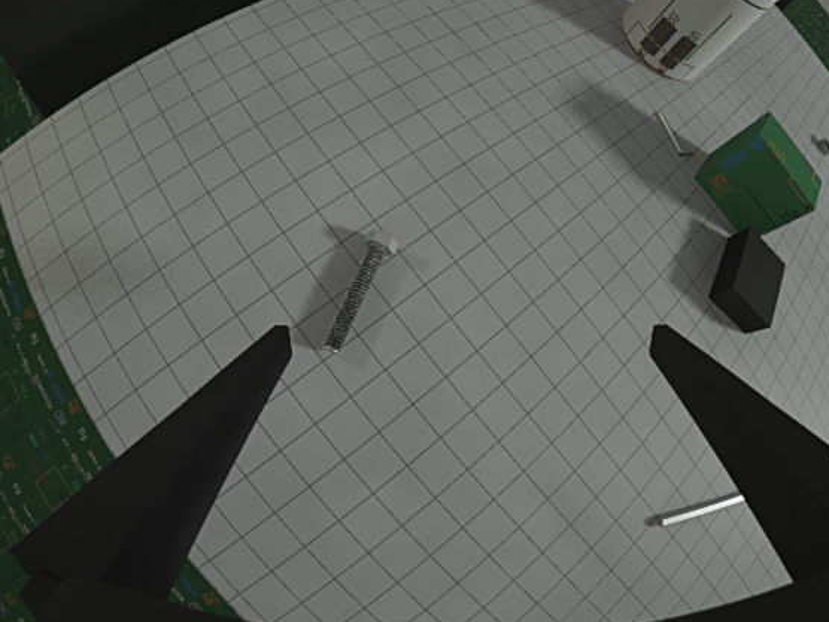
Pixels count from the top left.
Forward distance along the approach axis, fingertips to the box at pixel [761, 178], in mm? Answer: Estimated 133 mm.
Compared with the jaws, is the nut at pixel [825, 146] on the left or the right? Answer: Going by the photo, right.
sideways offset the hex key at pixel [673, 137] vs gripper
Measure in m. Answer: That's 0.143 m right.
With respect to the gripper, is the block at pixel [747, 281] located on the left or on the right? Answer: Right, judging by the image.
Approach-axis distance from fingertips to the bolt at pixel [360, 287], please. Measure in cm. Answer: Roughly 6.8 cm ahead of the tips.
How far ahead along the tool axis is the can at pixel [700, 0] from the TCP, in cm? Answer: About 16.5 cm along the axis.
